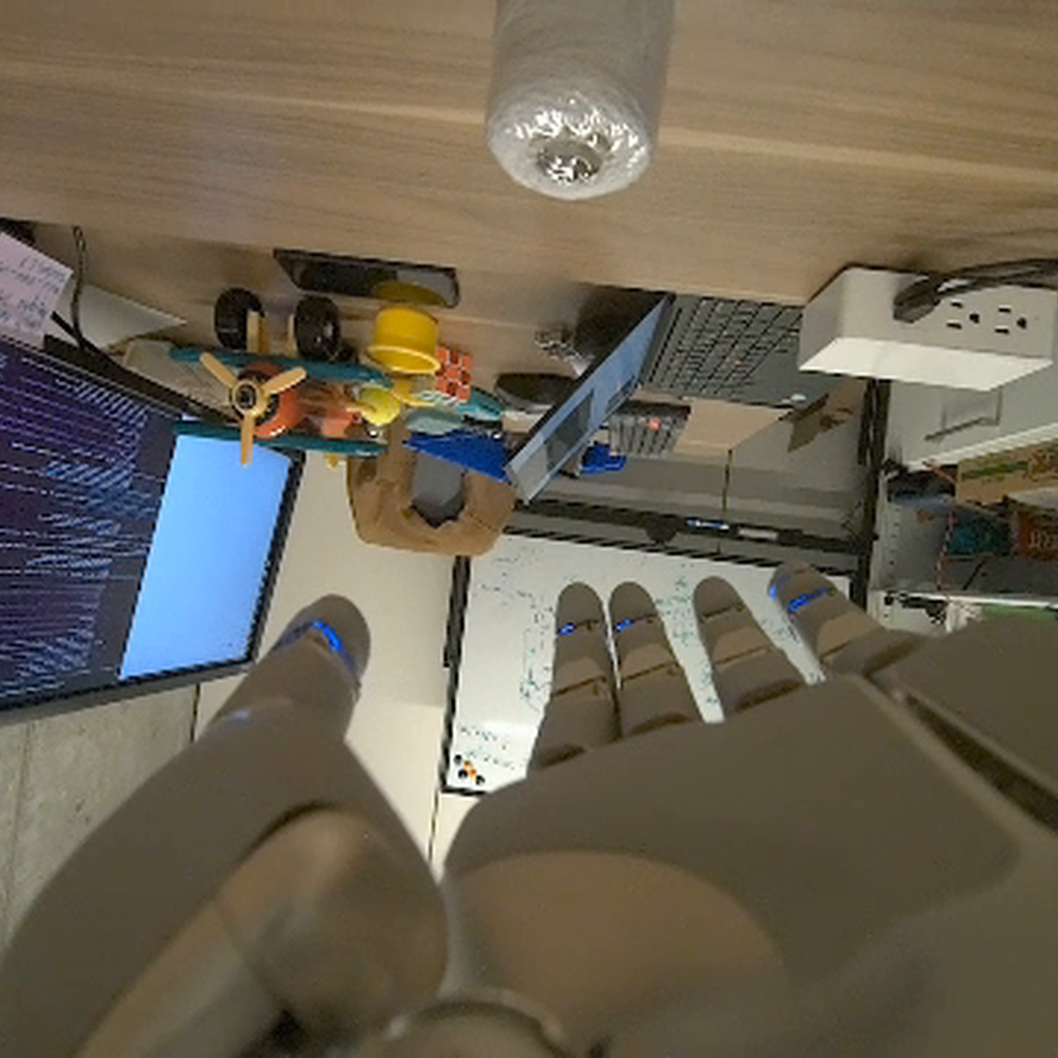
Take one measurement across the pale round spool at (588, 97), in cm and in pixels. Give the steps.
Physical span ~ 4.4 cm
Edges: (491, 89), (658, 103)
Span in pixels = sqrt((658 - 491)**2 + (103 - 89)**2) = 168 px
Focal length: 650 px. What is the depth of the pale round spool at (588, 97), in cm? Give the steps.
Distance from the camera = focal length * physical span / span in pixels = 650 * 4.4 / 168 = 17.0 cm
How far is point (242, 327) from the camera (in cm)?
70.8
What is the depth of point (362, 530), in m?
1.784
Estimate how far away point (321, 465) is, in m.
2.223
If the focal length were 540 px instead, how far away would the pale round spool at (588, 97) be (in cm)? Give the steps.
Distance from the camera = focal length * physical span / span in pixels = 540 * 4.4 / 168 = 14.1 cm
